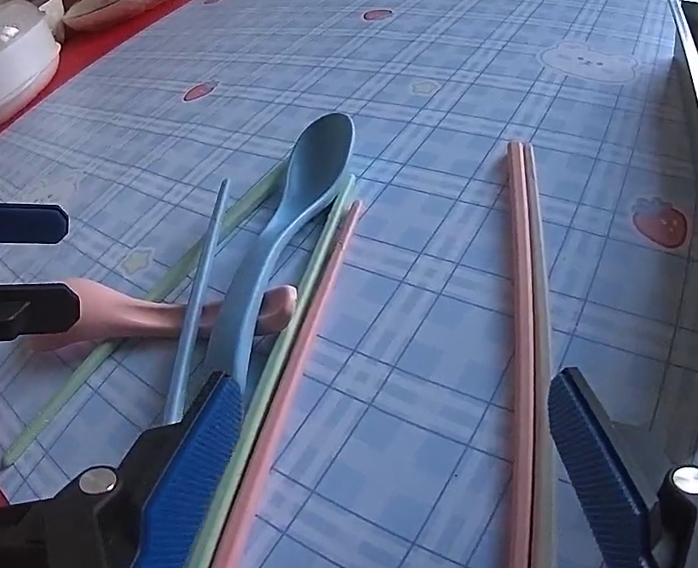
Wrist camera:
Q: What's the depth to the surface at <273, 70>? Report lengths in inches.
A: Approx. 14.3 inches.
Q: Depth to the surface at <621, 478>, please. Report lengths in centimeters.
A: Approx. 7.5 centimeters.
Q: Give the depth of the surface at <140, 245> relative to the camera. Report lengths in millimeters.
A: Approx. 255 millimeters.
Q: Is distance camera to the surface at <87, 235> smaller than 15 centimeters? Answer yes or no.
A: No.
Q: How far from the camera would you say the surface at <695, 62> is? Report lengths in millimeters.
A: Approx. 192 millimeters.
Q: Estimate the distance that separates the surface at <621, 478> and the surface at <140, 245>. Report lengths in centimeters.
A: Approx. 24.1 centimeters.
